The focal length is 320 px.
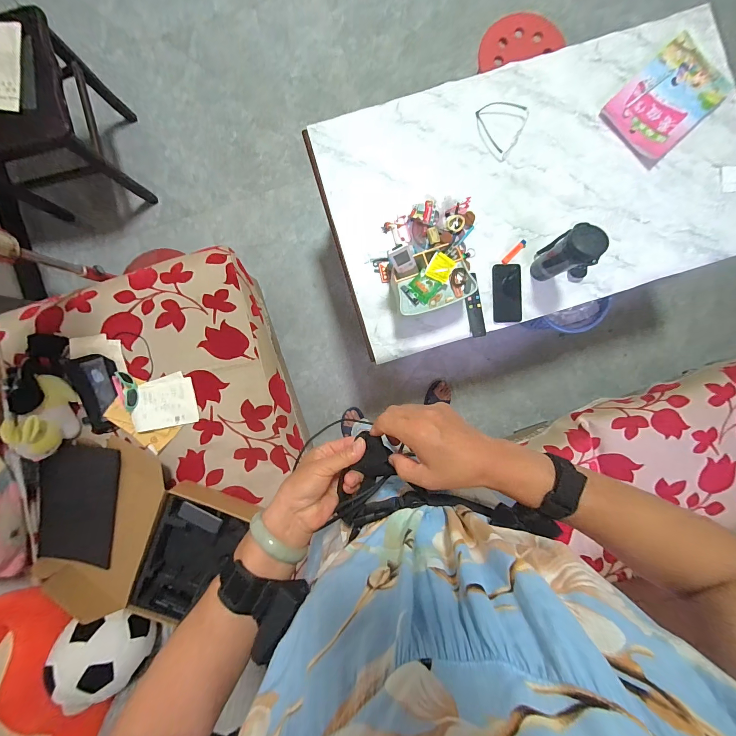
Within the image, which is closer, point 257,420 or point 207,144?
point 257,420

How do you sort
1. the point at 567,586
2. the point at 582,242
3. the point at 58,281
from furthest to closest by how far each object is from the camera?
the point at 58,281 → the point at 582,242 → the point at 567,586

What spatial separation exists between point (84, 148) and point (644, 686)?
1632 mm

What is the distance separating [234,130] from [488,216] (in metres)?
1.23

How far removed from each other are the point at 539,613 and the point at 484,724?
0.213 feet

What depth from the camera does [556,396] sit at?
1.43 m

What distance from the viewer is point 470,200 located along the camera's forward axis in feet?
2.89

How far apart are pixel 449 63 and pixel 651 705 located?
2020 mm

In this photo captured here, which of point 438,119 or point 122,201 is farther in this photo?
point 122,201

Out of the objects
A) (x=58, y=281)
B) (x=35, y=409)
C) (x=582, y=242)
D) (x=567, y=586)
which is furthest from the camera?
(x=58, y=281)

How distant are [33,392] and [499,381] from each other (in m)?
1.61

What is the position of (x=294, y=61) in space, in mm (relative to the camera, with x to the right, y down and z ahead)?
(-322, -1337, 1377)

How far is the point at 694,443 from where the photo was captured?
1031 millimetres

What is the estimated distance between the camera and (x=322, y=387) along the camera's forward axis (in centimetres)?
140.1

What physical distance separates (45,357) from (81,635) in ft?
2.51

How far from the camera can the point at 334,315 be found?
1.40 meters

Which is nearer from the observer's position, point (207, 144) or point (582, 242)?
point (582, 242)

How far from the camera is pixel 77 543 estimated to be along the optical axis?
938 millimetres

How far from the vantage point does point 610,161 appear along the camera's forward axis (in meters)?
0.92

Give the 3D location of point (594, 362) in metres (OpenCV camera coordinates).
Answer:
(1.016, -0.024, 1.417)

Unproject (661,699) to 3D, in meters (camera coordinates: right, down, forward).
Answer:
(0.155, 0.175, 0.167)

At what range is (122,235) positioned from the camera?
54.80 inches

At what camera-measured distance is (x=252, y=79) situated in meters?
1.39
